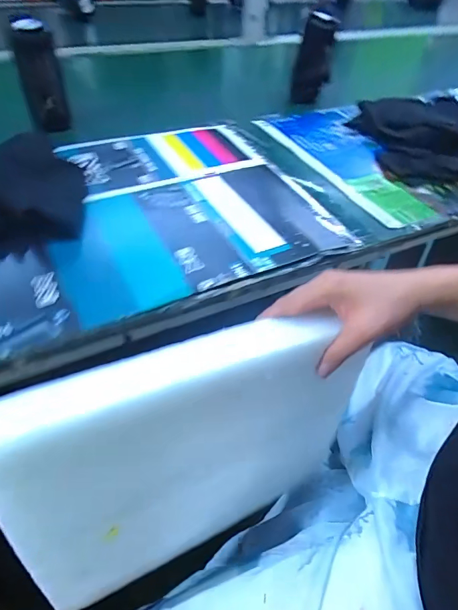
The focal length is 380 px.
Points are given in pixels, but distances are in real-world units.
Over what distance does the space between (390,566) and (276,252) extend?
351mm

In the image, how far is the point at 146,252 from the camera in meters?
0.479

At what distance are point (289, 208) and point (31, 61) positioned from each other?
427mm

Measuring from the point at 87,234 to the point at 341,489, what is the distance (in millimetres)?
461

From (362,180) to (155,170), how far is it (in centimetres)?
30.6

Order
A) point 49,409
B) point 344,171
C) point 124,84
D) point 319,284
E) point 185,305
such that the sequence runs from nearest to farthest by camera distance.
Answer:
point 49,409 → point 319,284 → point 185,305 → point 344,171 → point 124,84

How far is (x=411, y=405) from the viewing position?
0.466 m

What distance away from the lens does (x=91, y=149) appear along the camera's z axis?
1.902 ft

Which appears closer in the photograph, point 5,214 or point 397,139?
point 5,214

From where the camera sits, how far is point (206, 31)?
1091 millimetres

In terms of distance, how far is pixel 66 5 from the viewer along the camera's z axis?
1.058 metres

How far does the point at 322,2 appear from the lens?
1645 mm

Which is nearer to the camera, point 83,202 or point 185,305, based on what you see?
point 185,305

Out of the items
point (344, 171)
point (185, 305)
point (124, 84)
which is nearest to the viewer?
point (185, 305)

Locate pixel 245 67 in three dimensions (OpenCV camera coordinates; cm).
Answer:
(4.8, -66.7, 115.3)

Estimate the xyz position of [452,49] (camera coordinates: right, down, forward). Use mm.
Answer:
(768, -871, 1395)

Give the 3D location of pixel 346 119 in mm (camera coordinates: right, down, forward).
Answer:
(220, -341, 746)

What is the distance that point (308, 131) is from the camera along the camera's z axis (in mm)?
699

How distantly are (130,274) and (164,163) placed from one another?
0.209 m

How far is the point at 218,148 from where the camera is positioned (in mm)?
624

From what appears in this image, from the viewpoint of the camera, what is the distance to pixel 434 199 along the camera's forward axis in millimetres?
561

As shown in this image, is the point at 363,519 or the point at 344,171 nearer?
the point at 363,519

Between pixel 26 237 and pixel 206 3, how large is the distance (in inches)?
51.27
